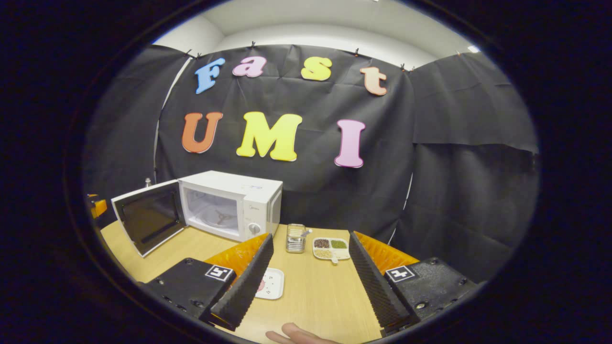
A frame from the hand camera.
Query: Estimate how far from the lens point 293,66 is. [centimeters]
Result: 72.9 centimeters
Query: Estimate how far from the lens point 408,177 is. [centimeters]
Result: 89.0 centimeters
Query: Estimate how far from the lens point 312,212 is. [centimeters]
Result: 87.4 centimeters
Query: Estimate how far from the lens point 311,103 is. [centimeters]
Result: 78.0 centimeters
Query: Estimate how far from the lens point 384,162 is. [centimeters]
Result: 88.6 centimeters
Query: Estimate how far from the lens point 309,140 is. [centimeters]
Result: 81.2 centimeters
